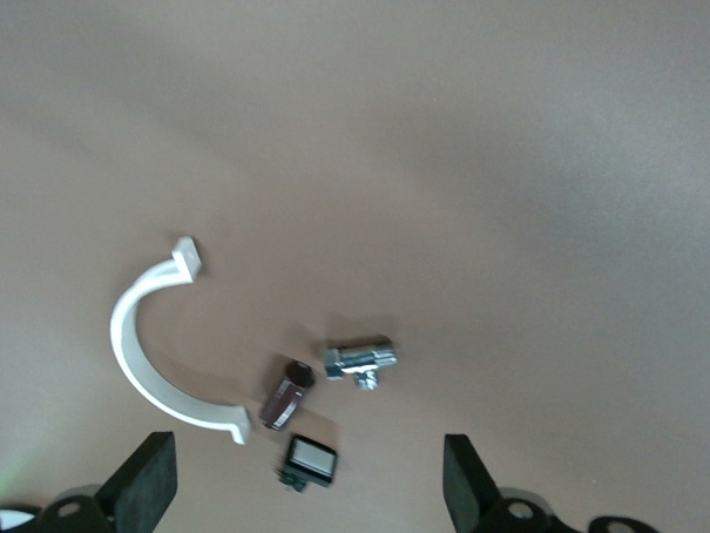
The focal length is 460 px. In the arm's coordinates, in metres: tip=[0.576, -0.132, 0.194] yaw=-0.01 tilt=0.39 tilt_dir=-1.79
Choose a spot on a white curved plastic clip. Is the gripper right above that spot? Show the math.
White curved plastic clip: pixel (178, 270)
Spot straight below the gripper: (346, 248)
Error right in the picture ≈ -0.125 m
Error up in the picture ≈ -0.012 m
Picture right, in the arm's axes = (cos(yaw), sin(yaw)) = (cos(-0.01), sin(-0.01)) = (1.000, -0.010)
Picture up, in the arm's axes = (-sin(yaw), cos(yaw)) = (0.010, 1.000)
Move = error right * picture right + error up * picture up = -0.125 * (1.000, -0.010) + (-0.012) * (0.010, 1.000) = (-0.125, -0.011) m
New position = tip + move = (0.576, -0.132) + (-0.125, -0.011) = (0.451, -0.143) m
Distance to move = sqrt((-0.125)^2 + (-0.011)^2) = 0.125 m
Lined up (within 0.02 m)? 0.125 >= 0.02, so no
